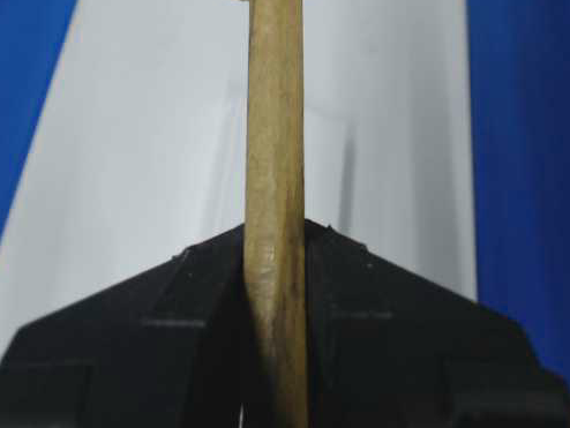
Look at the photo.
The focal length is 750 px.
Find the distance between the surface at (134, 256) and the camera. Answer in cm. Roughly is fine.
33 cm.
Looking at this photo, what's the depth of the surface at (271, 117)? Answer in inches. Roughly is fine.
5 in.
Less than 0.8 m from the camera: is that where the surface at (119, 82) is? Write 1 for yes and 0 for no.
1
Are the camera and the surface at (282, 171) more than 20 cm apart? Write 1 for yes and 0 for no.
0
